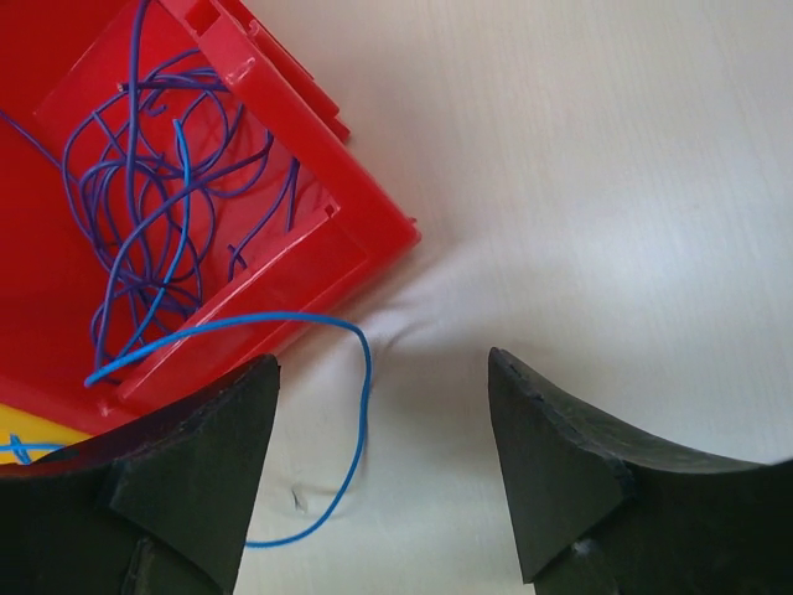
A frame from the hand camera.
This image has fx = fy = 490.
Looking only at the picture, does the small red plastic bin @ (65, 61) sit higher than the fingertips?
Yes.
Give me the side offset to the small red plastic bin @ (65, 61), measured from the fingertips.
My estimate is 5.5 inches left.
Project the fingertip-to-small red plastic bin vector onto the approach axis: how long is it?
5.3 inches in the pointing direction.
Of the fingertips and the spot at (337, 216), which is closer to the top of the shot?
The spot at (337, 216) is nearer the top of the shot than the fingertips.
